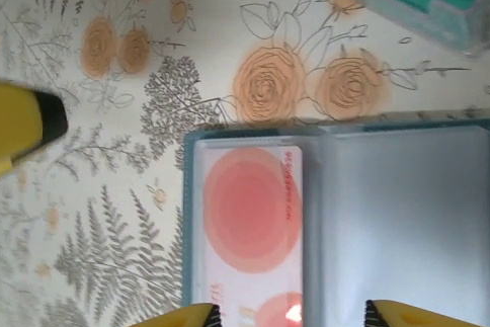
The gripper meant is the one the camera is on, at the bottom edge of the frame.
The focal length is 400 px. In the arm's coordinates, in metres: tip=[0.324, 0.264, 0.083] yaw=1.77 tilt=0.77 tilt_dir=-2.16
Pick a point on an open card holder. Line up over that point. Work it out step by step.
Open card holder: pixel (413, 230)
Where the gripper would land: (381, 277)
Gap right in the picture ≈ 0.012 m
Gap up in the picture ≈ 0.017 m
Picture right, in the arm's axes = (cos(yaw), sin(yaw)) = (cos(1.77), sin(1.77)) = (-0.198, 0.980)
Picture up, in the arm's axes = (-sin(yaw), cos(yaw)) = (-0.980, -0.198)
Move = gap right · picture right + gap up · picture up = 0.012 · (-0.198, 0.980) + 0.017 · (-0.980, -0.198) = (-0.019, 0.008) m
Goal = tip + move = (0.324, 0.264) + (-0.019, 0.008) = (0.305, 0.272) m
Distance to move = √((-0.019)² + 0.008²) = 0.021 m
Lined up already (within 0.02 m)? 0.021 ≥ 0.02, so no
